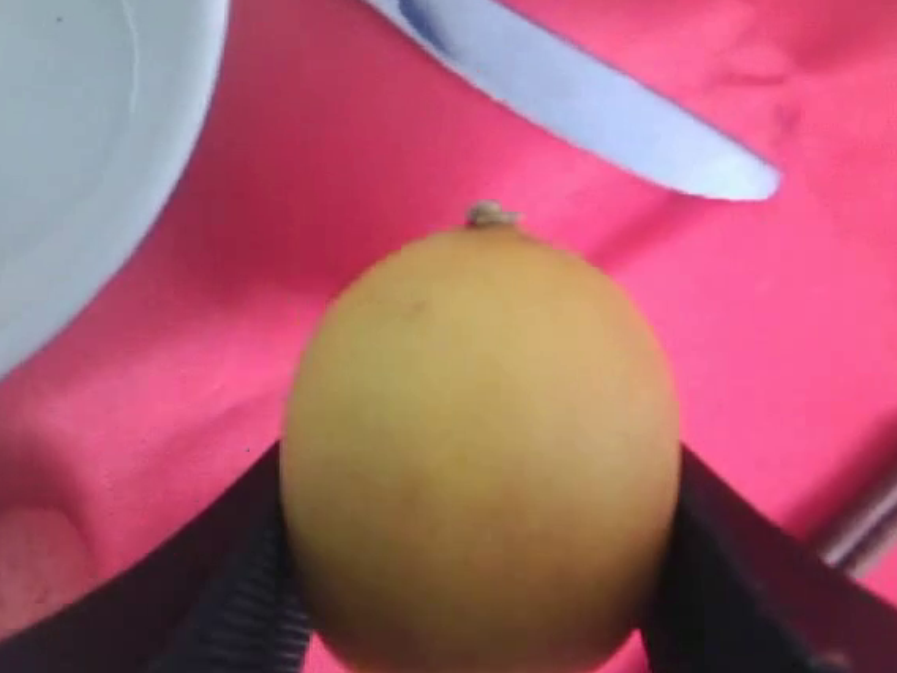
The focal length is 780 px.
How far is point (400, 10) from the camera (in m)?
0.16
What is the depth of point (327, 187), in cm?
15.6
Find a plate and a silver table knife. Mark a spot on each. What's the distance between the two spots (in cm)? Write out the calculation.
Plate: pixel (100, 16), depth ≈ 14.9 cm
Silver table knife: pixel (517, 62), depth ≈ 15.9 cm
Difference in the image plane ≈ 8.0 cm
Depth difference = 15.9 - 14.9 = 1.0 cm
Total distance = √(difference in the image plane² + depth difference²) = √(8.0² + 1.0²) = 8.1 cm
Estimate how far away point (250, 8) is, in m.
0.16
